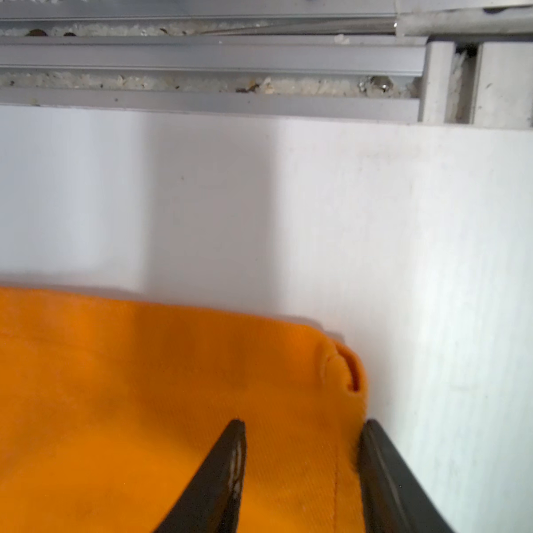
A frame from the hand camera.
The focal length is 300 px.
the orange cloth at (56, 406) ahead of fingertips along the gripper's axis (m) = 0.022
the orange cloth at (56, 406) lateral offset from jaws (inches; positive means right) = -4.0
